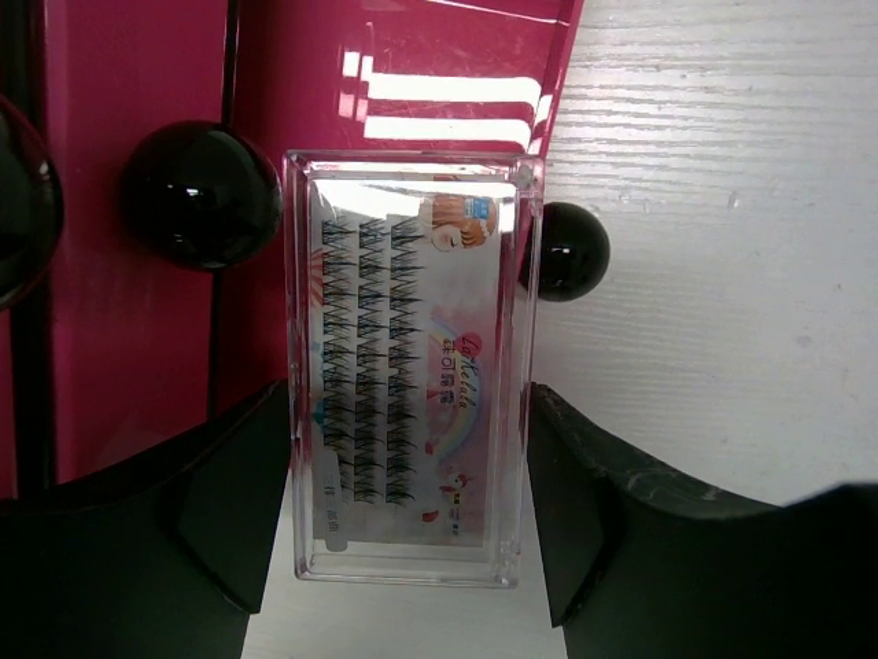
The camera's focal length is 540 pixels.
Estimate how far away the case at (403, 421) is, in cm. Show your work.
Actual span: about 11.4 cm
Endpoints: (398, 581), (414, 154)
Apparent span = sqrt((414 - 398)^2 + (581 - 154)^2) = 427 px
Depth = focal length * actual span / apparent span = 540 * 11.4 / 427 = 14.4 cm
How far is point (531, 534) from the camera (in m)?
0.217
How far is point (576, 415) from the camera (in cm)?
11.6
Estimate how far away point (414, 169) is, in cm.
13.1
